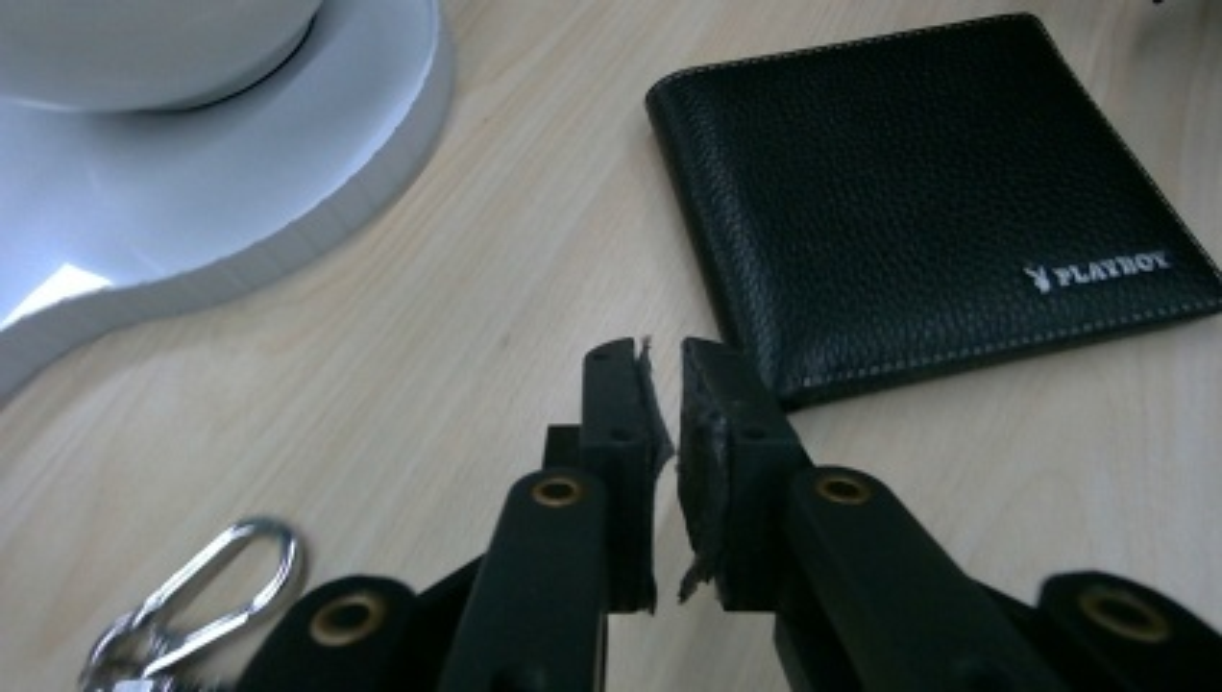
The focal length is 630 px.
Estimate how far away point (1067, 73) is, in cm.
16.6
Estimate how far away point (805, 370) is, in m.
0.135
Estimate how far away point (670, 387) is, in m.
0.147
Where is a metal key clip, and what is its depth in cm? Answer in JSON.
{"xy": [142, 647], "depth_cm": 13.3}
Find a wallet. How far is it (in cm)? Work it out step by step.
Position in the image: (935, 226)
Edge pixels: (696, 248), (1129, 151)
Span in pixels = √((1129 - 696)² + (248 - 151)²) = 444 px
True span ≈ 11.0 cm
Distance from the camera = focal length × true span / span in pixels = 630 × 11.0 / 444 = 15.6 cm
